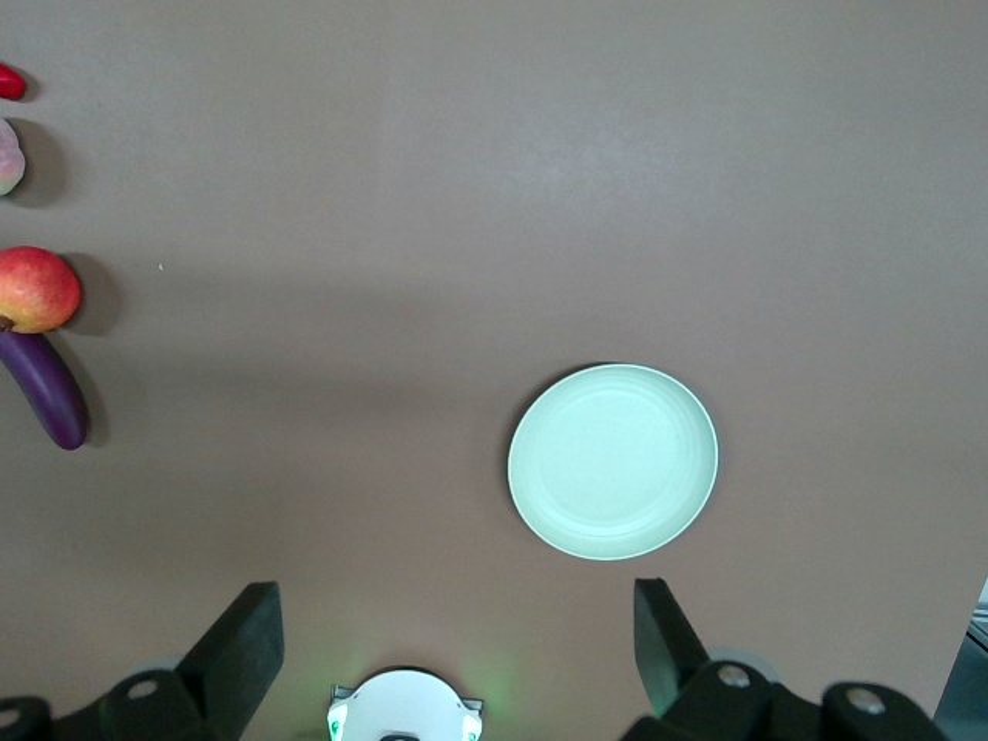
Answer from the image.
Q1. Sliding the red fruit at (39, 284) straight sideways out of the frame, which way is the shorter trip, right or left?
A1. left

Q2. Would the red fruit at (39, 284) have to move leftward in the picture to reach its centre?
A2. no

